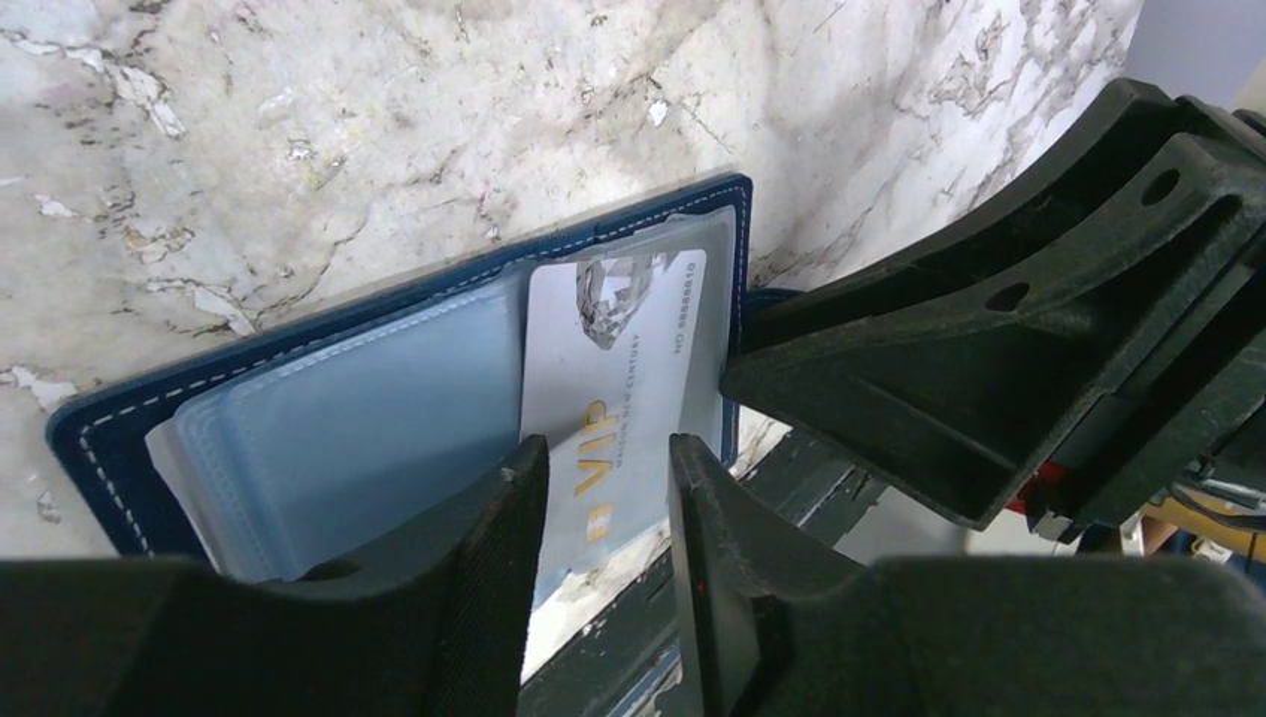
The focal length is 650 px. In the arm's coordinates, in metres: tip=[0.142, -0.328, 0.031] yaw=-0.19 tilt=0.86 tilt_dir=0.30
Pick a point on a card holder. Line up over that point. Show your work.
Card holder: at (99, 429)
Going straight down, the gripper lands at: (567, 423)
Offset right in the image ≈ -0.081 m
Offset up in the image ≈ 0.036 m
Image right, in the arm's axes = (cos(yaw), sin(yaw)) = (cos(-0.19), sin(-0.19)) = (0.982, -0.189)
Image up, in the arm's axes = (-sin(yaw), cos(yaw)) = (0.189, 0.982)
Move = offset right × image right + offset up × image up = -0.081 × (0.982, -0.189) + 0.036 × (0.189, 0.982) = (-0.073, 0.051) m
New position = tip + move = (0.142, -0.328) + (-0.073, 0.051) = (0.069, -0.277) m
Distance to move = √((-0.073)² + 0.051²) = 0.089 m
Lined up before the move (within 0.02 m)? 0.089 ≥ 0.02, so no
